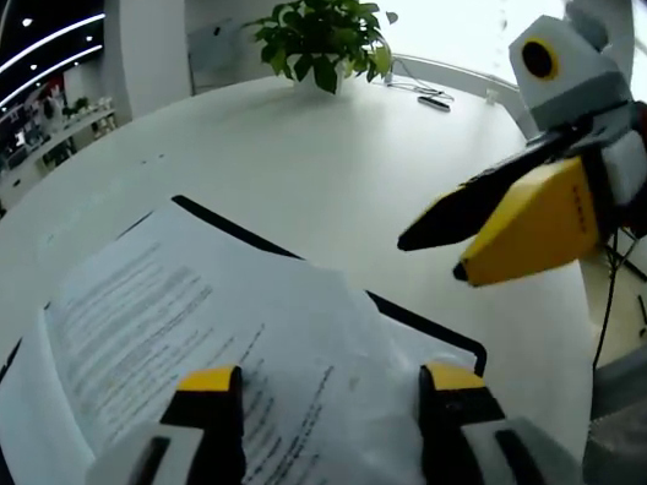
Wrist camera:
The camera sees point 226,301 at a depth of 15 centimeters.
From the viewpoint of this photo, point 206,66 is 241 centimeters away.
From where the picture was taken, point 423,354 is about 12 centimeters away.
